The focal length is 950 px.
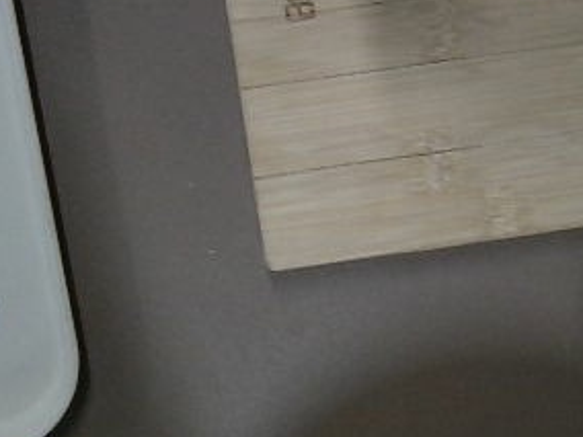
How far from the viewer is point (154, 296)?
1.139 feet

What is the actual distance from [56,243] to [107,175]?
0.100ft

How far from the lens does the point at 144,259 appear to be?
0.345m

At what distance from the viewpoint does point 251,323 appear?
0.350 metres

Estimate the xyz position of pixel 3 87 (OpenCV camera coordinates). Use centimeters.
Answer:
(-10.1, -4.6, 33.1)

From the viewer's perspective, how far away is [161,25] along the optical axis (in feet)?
1.081

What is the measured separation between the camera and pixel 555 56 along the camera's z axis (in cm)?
32.2

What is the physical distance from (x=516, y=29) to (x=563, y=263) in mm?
90

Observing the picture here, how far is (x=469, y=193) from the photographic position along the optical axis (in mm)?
329

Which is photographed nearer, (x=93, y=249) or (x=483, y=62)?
(x=483, y=62)

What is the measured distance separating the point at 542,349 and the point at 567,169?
72mm

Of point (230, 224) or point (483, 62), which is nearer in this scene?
point (483, 62)

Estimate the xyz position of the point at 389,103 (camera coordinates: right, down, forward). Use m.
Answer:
(0.033, -0.039, 0.322)

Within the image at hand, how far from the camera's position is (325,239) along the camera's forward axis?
330mm

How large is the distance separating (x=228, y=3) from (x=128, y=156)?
67 millimetres

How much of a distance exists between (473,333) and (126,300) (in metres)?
0.128

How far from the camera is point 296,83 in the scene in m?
0.320

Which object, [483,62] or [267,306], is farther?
[267,306]

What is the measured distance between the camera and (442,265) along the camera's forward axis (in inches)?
13.76

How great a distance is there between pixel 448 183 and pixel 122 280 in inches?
4.80

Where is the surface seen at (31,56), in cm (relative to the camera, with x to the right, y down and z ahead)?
(-9.1, -5.7, 33.0)
